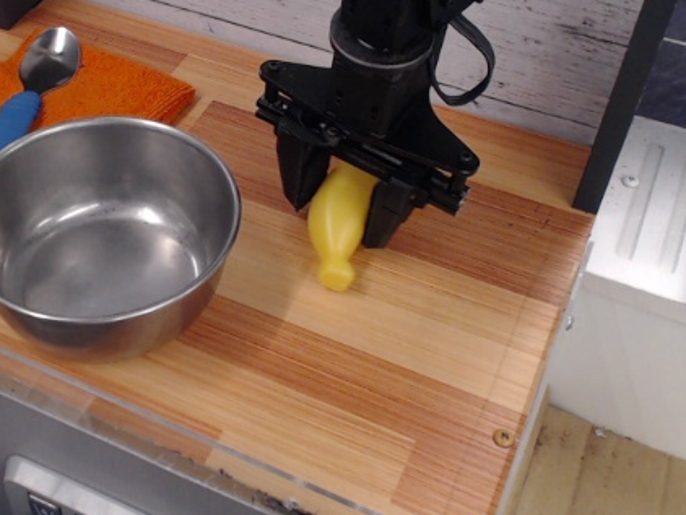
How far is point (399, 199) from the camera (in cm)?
41.6
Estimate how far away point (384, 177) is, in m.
0.418
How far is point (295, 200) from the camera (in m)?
0.463
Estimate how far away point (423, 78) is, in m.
0.413
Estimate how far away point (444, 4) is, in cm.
35.5
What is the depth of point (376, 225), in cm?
43.7
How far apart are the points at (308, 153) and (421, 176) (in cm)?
5.3
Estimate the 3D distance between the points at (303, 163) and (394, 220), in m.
0.048
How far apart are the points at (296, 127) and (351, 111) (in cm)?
3.4
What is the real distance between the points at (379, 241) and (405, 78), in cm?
8.6
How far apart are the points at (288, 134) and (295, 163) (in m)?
0.017
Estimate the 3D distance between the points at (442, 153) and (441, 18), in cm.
6.5
